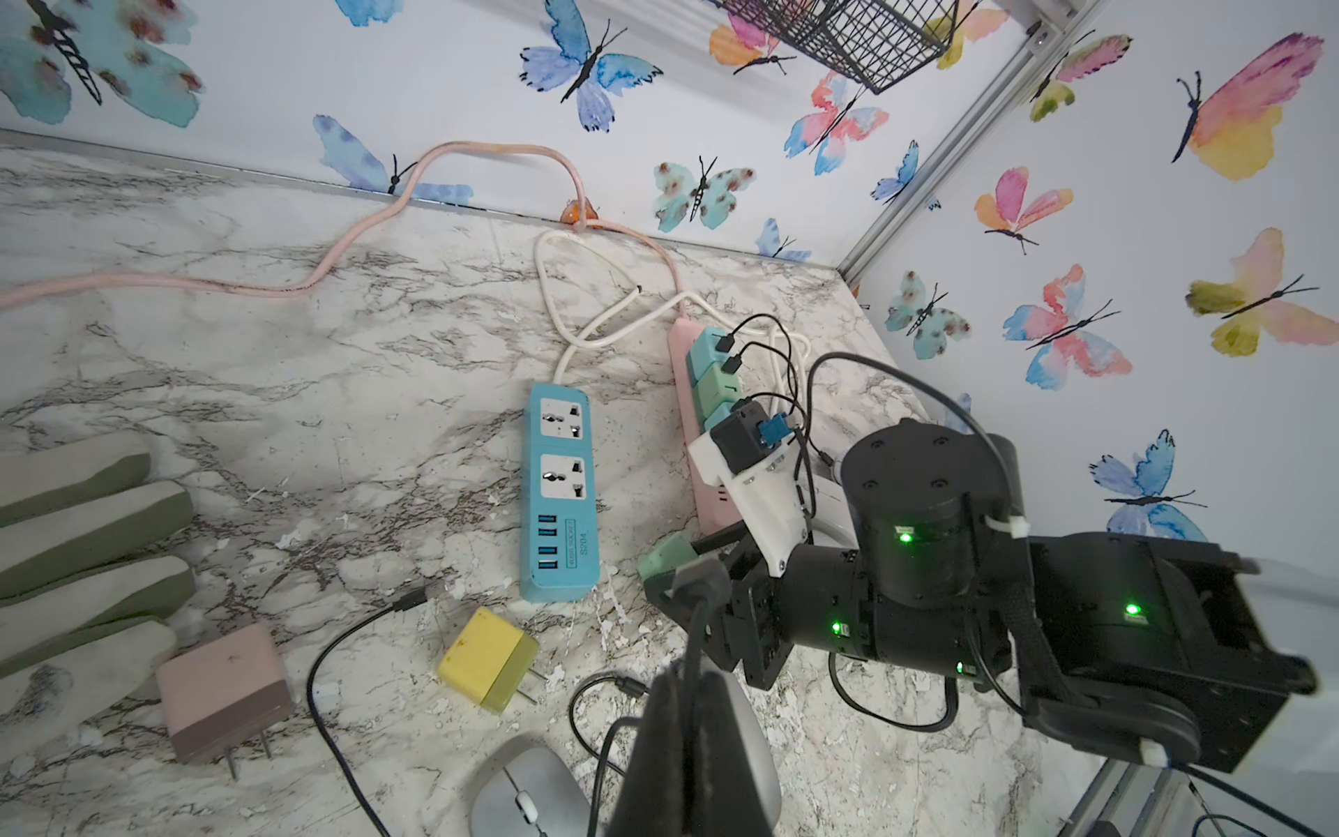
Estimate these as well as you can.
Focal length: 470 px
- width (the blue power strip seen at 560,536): 0.052 meters
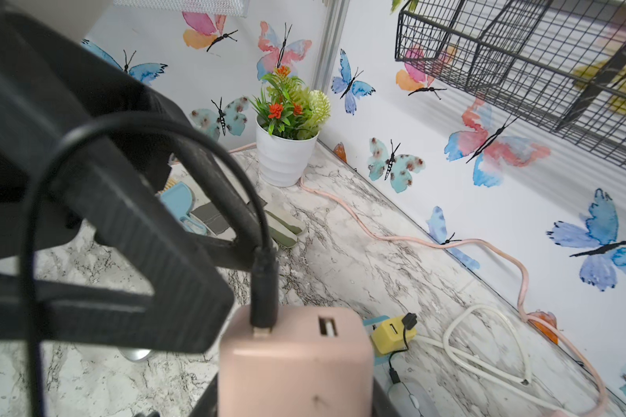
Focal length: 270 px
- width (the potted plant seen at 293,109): 0.119 meters
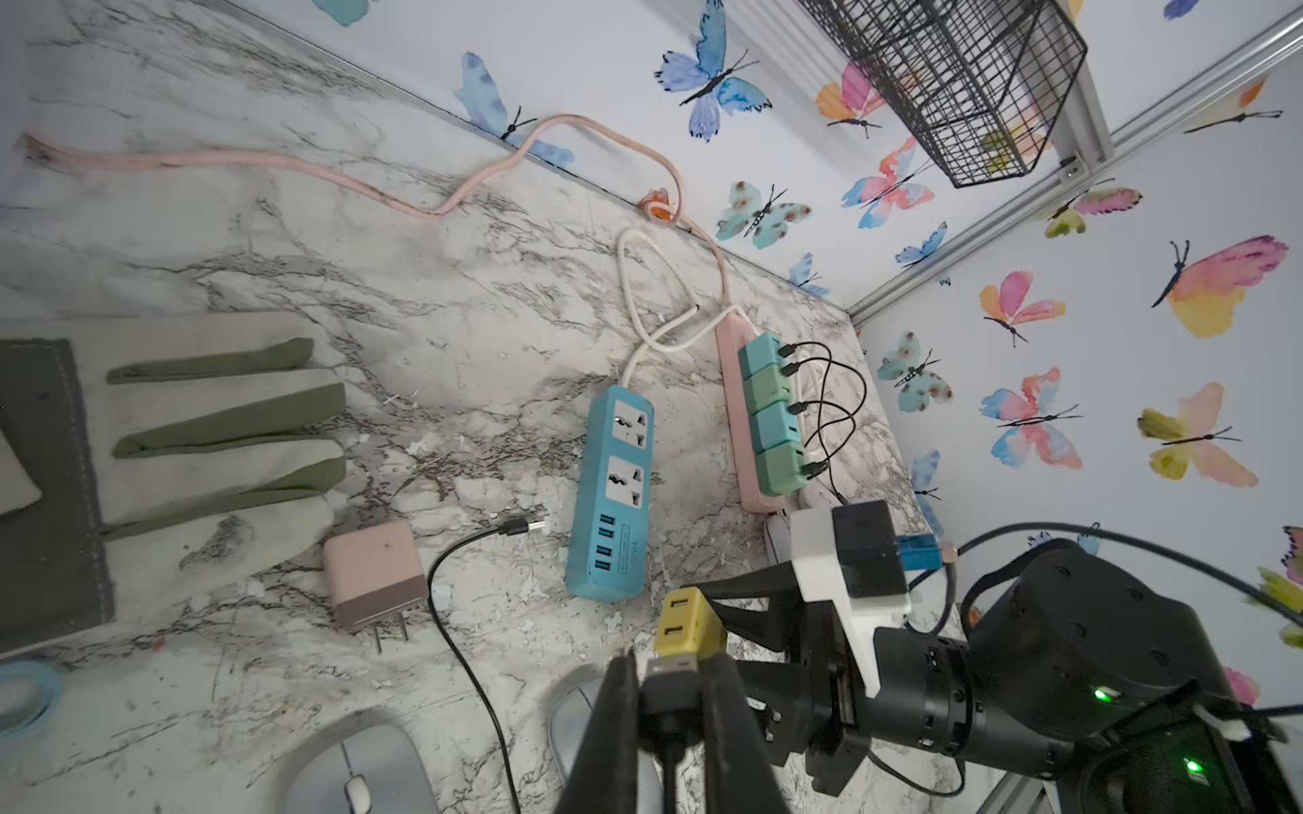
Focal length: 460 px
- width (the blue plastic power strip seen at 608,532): 0.056 meters
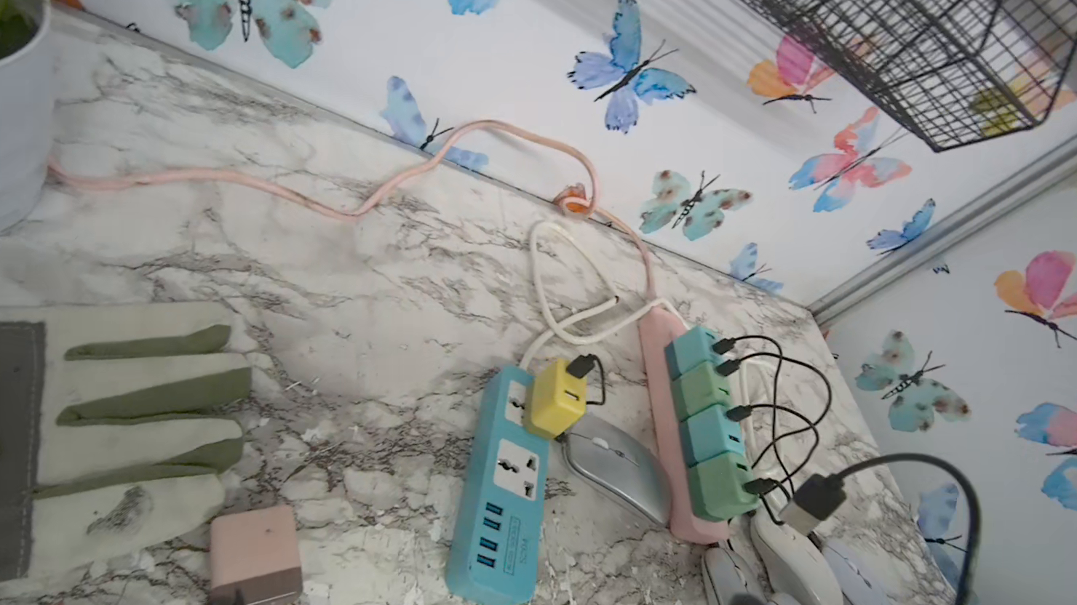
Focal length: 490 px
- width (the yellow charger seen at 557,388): 0.040 meters
